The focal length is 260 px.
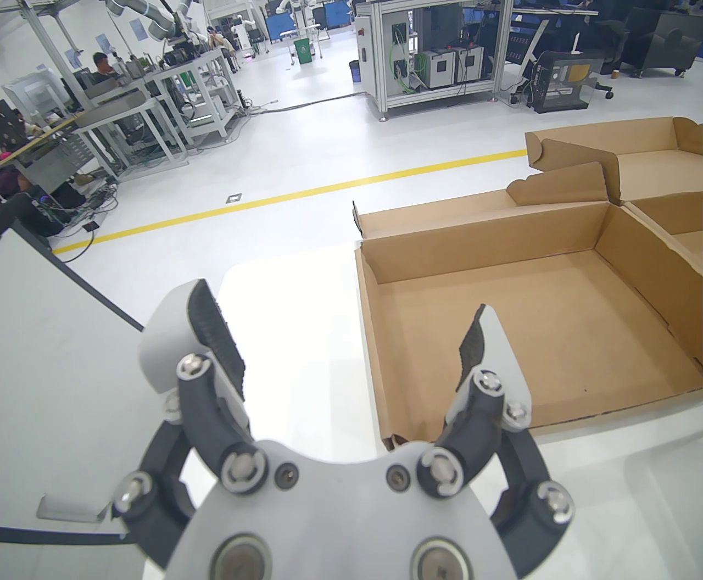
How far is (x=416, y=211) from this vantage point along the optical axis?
530mm

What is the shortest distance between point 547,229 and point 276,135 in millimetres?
3272

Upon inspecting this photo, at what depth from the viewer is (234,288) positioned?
405 mm

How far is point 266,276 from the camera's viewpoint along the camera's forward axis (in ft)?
1.345

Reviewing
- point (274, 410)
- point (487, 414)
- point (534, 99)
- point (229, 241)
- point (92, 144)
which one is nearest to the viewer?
point (487, 414)

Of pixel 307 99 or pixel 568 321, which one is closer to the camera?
pixel 568 321

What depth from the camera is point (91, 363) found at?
429 mm

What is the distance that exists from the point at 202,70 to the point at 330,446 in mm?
4541

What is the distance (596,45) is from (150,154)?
4833 millimetres

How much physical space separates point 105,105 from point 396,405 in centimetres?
407.6

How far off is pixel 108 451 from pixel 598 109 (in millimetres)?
3702

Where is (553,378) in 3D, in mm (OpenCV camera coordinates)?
(200, 81, 240)

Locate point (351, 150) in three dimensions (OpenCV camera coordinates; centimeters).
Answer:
(8.1, -127.4, 231.9)

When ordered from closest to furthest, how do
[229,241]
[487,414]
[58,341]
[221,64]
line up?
[487,414] < [58,341] < [229,241] < [221,64]

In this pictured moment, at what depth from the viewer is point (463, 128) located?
7.294ft

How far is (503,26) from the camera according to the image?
2.077m

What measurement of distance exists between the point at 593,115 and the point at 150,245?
3.791 meters

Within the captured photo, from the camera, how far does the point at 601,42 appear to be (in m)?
1.837

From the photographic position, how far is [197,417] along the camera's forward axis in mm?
71

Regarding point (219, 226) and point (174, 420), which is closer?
point (174, 420)

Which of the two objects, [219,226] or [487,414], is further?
[219,226]

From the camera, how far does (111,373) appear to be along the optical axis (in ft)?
1.516

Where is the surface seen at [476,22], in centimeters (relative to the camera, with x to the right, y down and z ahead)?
(139.0, -281.3, 249.0)
